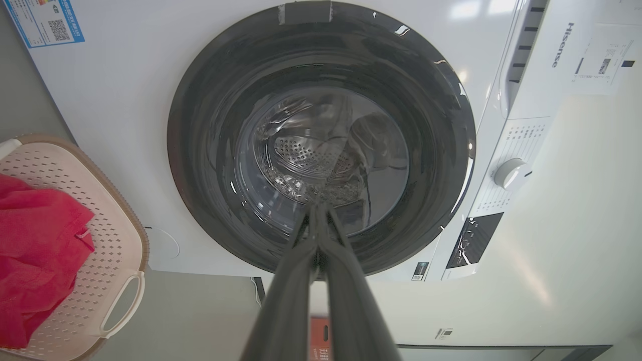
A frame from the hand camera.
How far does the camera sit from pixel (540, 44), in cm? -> 35.8
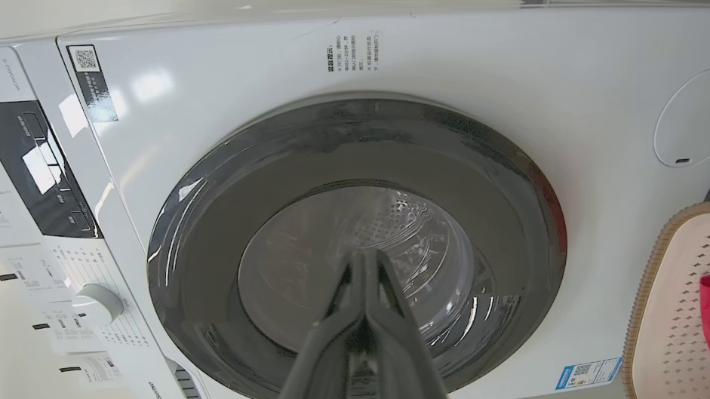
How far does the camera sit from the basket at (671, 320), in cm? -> 41.9
